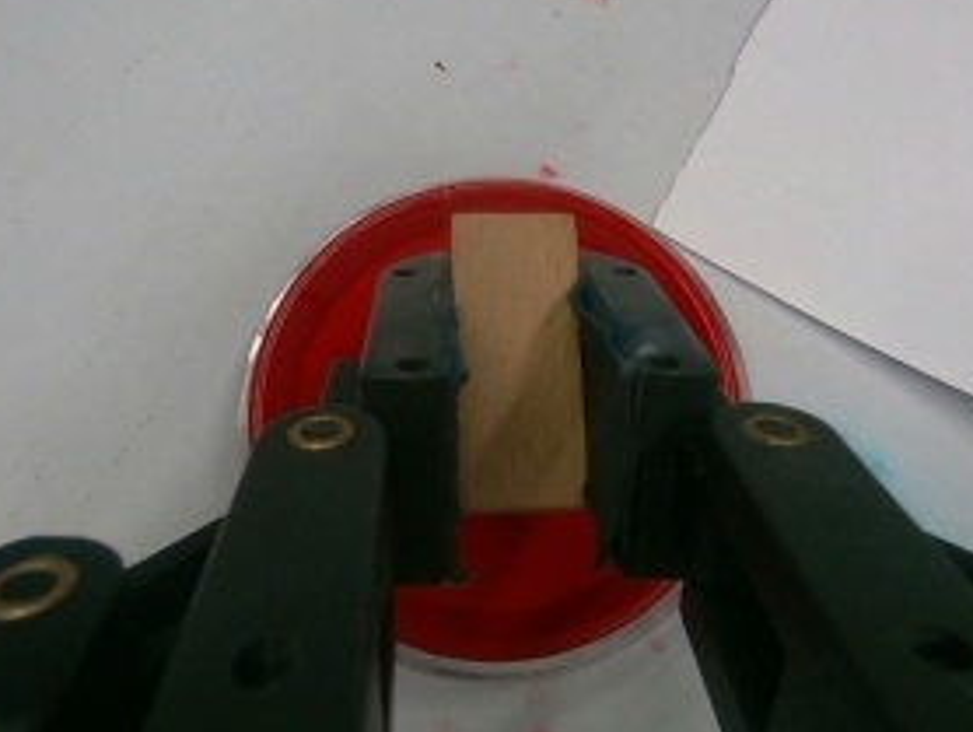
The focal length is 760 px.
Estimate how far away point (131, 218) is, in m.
0.144
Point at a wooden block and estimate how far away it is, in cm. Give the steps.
Location: (523, 446)
Edge pixels: (514, 216), (524, 510)
Size in pixels = √((524 - 514)² + (510 - 216)²) = 294 px
Physical size ≈ 3.9 cm
Distance = focal length × physical size / size in pixels = 760 × 3.9 / 294 = 10.1 cm
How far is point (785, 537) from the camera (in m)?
0.063
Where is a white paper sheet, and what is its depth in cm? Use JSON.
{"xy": [946, 180], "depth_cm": 14.3}
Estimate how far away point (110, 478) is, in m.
0.130
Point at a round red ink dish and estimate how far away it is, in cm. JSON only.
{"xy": [544, 607], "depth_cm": 11.2}
